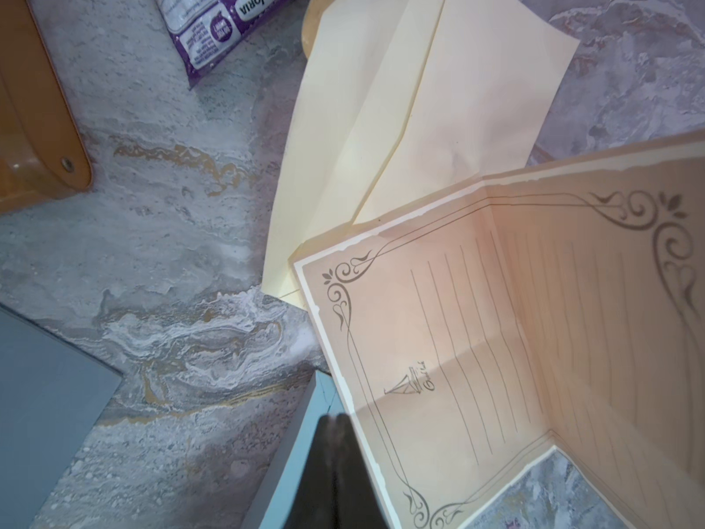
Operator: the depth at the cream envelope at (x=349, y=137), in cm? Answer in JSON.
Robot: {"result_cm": 17.0}
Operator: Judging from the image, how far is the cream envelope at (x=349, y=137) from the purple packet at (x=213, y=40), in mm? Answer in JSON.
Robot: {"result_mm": 81}
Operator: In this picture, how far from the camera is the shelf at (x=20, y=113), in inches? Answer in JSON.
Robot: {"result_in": 4.0}
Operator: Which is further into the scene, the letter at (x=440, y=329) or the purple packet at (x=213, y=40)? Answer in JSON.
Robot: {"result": "letter"}
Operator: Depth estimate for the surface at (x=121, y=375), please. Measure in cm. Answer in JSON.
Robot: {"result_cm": 14.9}
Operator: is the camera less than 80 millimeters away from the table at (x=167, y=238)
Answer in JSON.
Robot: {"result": false}
